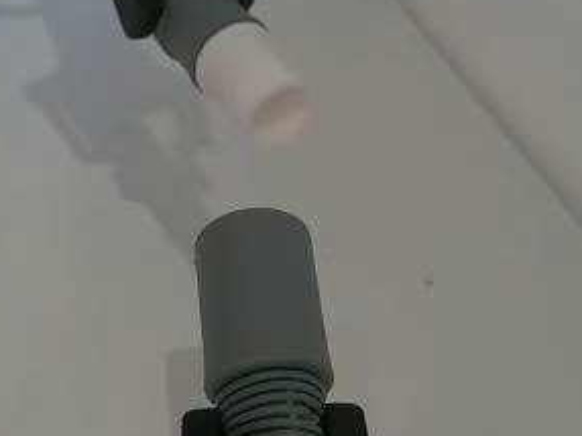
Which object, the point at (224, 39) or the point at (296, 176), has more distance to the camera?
the point at (296, 176)
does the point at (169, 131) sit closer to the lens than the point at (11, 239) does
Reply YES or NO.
NO
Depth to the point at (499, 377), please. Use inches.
roughly 15.3 inches
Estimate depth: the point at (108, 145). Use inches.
roughly 16.0 inches
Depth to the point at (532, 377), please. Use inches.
roughly 15.5 inches
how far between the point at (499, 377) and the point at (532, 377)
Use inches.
roughly 0.7 inches
